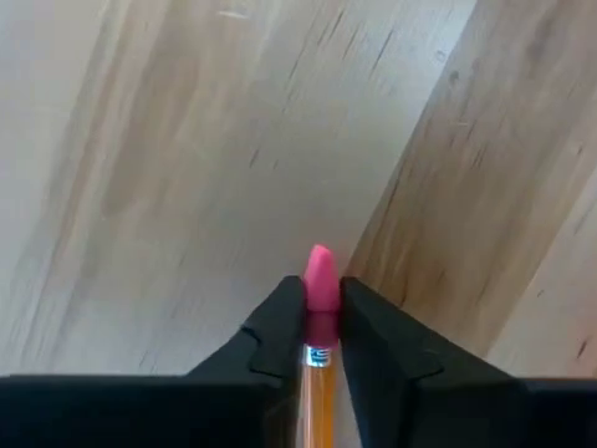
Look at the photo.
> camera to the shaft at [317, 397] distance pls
It's about 10.2 centimeters away.
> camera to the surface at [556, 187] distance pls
It's about 8.8 centimeters away.
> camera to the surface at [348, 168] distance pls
It's about 9.2 centimeters away.
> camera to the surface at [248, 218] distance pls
It's about 9.7 centimeters away.
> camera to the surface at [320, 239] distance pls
It's about 9.5 centimeters away.
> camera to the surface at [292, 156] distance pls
It's about 9.3 centimeters away.
